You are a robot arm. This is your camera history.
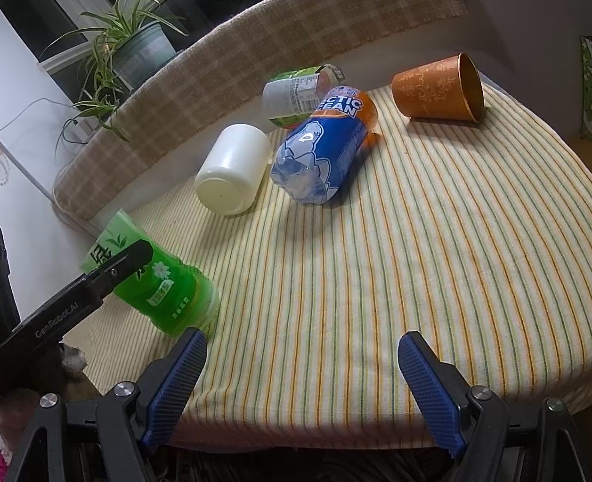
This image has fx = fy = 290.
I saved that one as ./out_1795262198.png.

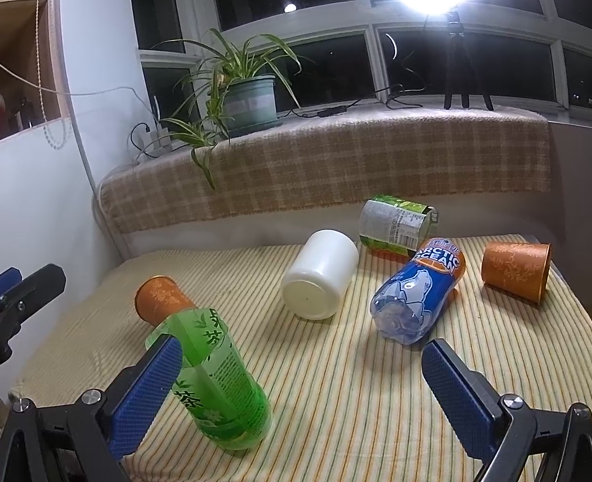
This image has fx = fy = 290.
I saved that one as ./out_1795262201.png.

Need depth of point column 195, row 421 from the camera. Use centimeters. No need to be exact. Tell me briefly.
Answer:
Roughly 18 centimetres.
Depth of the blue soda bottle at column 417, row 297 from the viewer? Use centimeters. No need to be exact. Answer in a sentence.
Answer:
Its depth is about 25 centimetres.
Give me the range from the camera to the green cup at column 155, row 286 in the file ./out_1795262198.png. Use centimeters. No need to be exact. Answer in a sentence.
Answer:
It's 20 centimetres away.
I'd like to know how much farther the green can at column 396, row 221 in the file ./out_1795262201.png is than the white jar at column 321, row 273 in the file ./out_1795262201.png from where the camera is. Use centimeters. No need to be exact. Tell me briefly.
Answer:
Roughly 7 centimetres farther from the camera.
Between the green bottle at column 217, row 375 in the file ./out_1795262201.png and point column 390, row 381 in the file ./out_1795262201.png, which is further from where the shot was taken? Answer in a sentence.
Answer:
That would be point column 390, row 381 in the file ./out_1795262201.png.
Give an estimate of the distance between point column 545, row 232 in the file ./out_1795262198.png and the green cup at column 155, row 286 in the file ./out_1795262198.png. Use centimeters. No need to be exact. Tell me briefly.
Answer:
Roughly 29 centimetres.
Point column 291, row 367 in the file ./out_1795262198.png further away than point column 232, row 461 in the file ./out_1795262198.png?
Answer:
no
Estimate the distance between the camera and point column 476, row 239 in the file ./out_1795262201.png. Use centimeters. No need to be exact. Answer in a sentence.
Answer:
It's about 41 centimetres away.
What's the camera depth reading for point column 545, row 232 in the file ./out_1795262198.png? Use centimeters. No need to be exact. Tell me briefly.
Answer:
14 centimetres.
